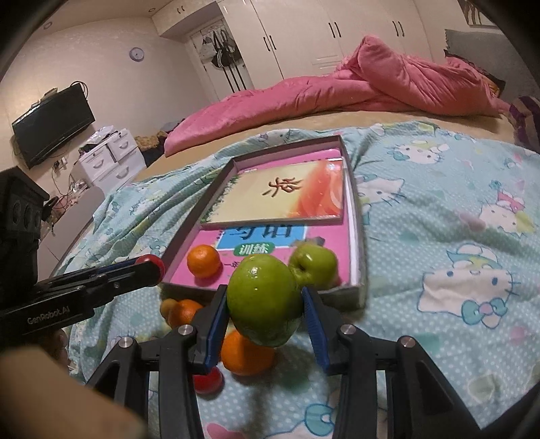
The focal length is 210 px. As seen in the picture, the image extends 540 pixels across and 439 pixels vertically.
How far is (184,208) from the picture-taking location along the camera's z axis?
0.36 m

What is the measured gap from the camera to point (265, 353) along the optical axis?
0.13 metres

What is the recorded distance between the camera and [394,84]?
1.334 feet

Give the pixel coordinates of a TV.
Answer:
(54,125)

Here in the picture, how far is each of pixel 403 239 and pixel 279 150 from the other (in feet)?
0.94

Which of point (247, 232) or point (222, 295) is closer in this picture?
point (222, 295)

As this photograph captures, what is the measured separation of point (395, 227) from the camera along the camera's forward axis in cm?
18.8

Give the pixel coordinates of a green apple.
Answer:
(265, 304)

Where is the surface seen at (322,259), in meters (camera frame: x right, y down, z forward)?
(0.038, 0.016, 0.139)

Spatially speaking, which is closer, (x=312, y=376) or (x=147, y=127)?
(x=312, y=376)

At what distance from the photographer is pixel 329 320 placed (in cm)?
8.5

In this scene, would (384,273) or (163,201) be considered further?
(163,201)

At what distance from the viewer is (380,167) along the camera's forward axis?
0.27m

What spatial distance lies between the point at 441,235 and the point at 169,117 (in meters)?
2.86

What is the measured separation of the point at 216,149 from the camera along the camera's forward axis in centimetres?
62.8

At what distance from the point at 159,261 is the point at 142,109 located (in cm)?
252.3

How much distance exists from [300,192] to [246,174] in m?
0.14

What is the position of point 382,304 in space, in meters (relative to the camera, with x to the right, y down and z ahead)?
(0.090, 0.053, 0.139)

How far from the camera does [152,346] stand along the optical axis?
0.222 ft
